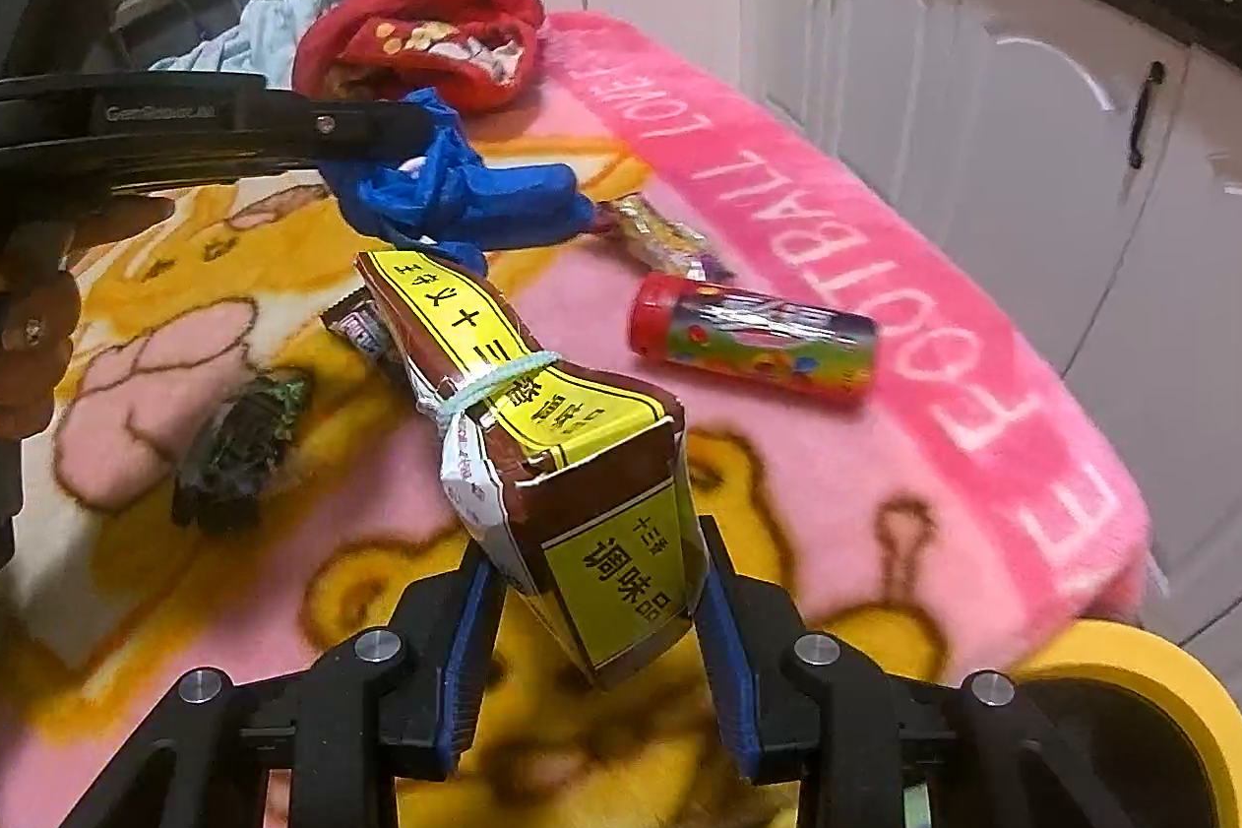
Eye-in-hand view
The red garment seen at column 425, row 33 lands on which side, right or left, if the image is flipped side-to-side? Right
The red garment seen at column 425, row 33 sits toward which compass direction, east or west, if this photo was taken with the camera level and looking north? West
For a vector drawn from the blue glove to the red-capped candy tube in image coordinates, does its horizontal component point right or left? Right
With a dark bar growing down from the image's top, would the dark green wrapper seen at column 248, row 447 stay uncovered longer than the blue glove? Yes
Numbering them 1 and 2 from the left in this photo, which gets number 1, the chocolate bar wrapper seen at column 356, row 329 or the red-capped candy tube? The chocolate bar wrapper
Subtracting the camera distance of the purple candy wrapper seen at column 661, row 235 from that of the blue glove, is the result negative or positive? Negative
